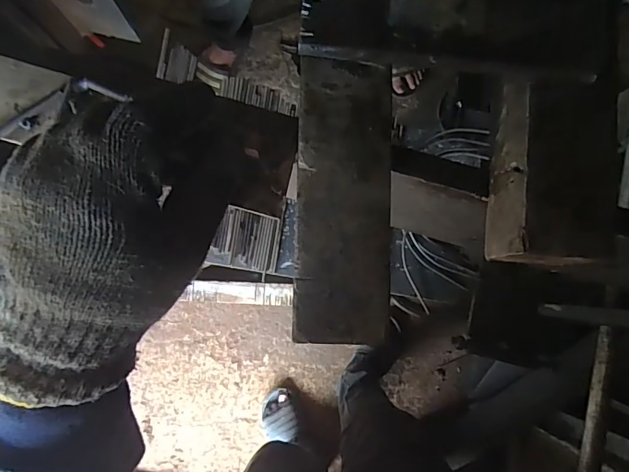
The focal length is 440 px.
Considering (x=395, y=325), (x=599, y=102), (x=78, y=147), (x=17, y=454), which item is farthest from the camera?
(x=395, y=325)

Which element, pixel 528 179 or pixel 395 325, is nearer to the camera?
pixel 528 179

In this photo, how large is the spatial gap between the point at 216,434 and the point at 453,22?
1175mm

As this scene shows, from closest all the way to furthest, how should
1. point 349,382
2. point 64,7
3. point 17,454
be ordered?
point 17,454
point 64,7
point 349,382

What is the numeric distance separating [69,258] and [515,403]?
1193 mm

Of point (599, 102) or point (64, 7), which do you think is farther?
point (64, 7)

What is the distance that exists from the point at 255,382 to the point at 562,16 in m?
1.114

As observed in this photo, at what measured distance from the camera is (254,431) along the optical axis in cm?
116.6

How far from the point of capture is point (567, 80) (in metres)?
0.233

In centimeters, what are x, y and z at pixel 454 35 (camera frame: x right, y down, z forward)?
(7.3, -10.4, 23.0)

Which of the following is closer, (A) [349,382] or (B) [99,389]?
(B) [99,389]

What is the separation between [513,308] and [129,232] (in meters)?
0.761

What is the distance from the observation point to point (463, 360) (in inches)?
46.73

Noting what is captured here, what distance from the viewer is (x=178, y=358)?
118.0 cm

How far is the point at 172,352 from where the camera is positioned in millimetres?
1180

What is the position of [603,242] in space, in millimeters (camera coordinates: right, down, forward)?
(149, 3, 228)

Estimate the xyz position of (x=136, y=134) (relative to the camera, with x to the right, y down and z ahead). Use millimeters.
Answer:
(-74, -42, 185)

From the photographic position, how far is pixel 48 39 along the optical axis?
2.061 ft

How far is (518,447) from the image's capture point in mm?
1105

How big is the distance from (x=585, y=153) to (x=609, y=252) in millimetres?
52

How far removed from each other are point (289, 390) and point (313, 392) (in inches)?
2.43

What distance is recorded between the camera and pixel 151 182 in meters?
0.191

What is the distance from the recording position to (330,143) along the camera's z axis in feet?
0.752
